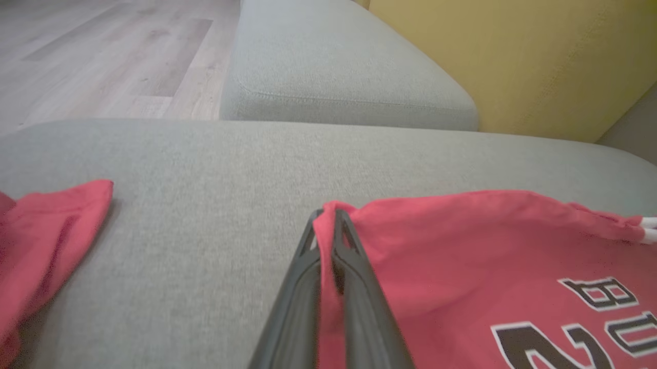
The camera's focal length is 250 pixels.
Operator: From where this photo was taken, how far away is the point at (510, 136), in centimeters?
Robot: 40.7 centimeters
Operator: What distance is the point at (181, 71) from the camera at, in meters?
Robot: 1.161 meters
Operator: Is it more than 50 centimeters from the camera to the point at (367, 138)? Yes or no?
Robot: no
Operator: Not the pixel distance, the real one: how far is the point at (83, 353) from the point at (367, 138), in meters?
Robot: 0.302 meters
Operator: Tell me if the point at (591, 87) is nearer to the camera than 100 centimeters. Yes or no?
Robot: yes
